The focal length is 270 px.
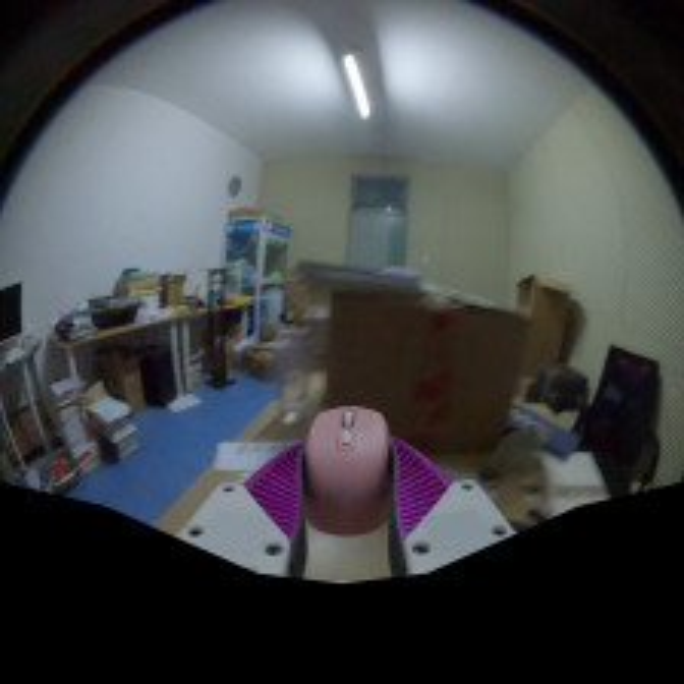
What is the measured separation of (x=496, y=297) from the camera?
11.007ft

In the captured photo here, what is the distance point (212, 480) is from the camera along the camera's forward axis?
37.8 centimetres

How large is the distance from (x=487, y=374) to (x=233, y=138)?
421.5 cm

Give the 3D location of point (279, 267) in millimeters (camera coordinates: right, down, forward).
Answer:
(-900, -1059, 3648)

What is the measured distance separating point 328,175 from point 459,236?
2.202 m

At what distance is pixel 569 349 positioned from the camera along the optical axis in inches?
65.00

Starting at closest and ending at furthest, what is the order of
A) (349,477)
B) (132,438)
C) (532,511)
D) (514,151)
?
(349,477)
(532,511)
(132,438)
(514,151)

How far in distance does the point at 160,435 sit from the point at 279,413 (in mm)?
1480

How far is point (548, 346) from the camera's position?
5.559 ft

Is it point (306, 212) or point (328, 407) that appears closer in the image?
point (328, 407)

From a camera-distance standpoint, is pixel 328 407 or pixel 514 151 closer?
pixel 328 407

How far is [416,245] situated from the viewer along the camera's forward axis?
3.510 metres

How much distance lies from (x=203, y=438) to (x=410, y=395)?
1.642m

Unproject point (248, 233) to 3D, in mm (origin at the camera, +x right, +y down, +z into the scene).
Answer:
(-1249, -1438, 3211)

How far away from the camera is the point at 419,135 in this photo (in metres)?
2.645

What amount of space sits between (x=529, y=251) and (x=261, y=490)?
11.620ft

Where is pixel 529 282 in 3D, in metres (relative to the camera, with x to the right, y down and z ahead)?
(1.574, -0.495, 1.795)

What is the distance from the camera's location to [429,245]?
11.394ft

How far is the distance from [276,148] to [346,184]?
130.5 centimetres

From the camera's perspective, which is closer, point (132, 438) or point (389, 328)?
point (389, 328)

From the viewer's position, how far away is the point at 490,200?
313.3cm

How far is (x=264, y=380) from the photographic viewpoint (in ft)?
8.652

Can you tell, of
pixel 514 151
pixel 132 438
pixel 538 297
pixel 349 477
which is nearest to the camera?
pixel 349 477
